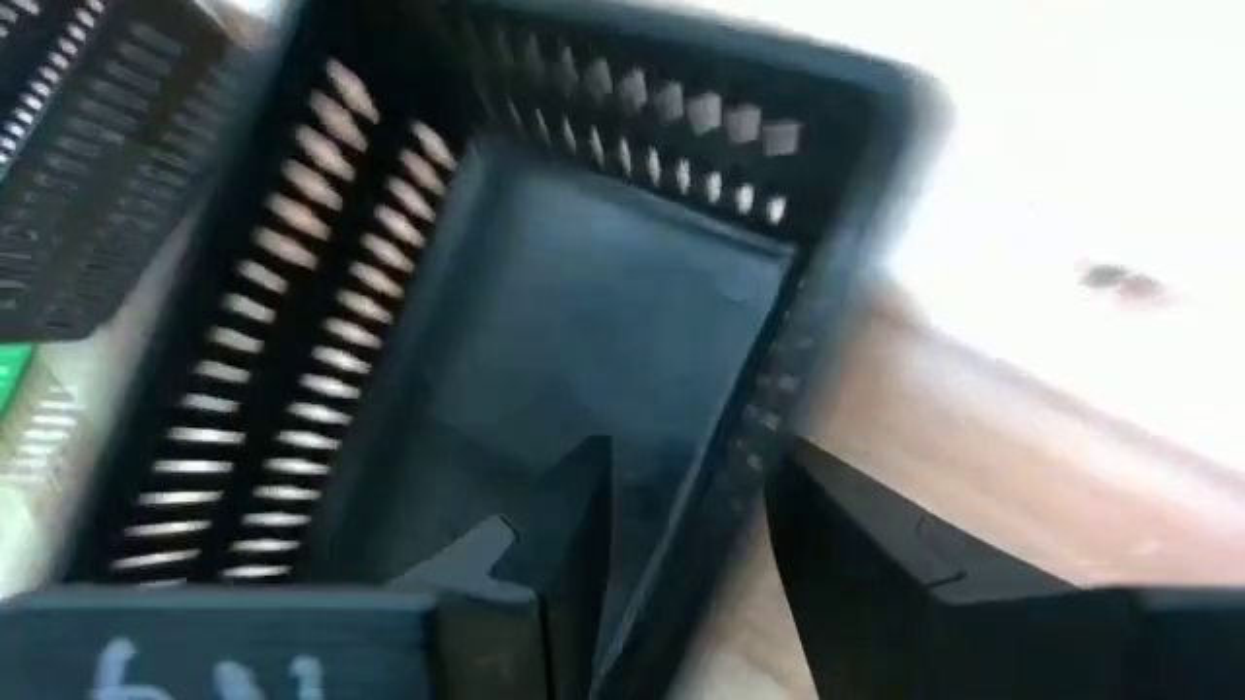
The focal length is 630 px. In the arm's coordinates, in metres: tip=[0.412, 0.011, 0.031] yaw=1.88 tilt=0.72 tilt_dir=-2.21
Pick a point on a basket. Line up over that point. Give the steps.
Basket: pixel (533, 242)
Going straight down, the gripper lands at: (735, 464)
Error right in the picture ≈ -0.052 m
Error up in the picture ≈ 0.058 m
Picture right, in the arm's axes = (cos(yaw), sin(yaw)) = (cos(1.88), sin(1.88)) = (-0.304, 0.953)
Picture up, in the arm's axes = (-sin(yaw), cos(yaw)) = (-0.953, -0.304)
Move = error right × picture right + error up × picture up = -0.052 × (-0.304, 0.953) + 0.058 × (-0.953, -0.304) = (-0.039, -0.067) m
New position = tip + move = (0.412, 0.011) + (-0.039, -0.067) = (0.373, -0.056) m
Distance to move = √((-0.039)² + (-0.067)²) = 0.078 m
Lined up before the move (within 0.02 m)? 0.078 ≥ 0.02, so no
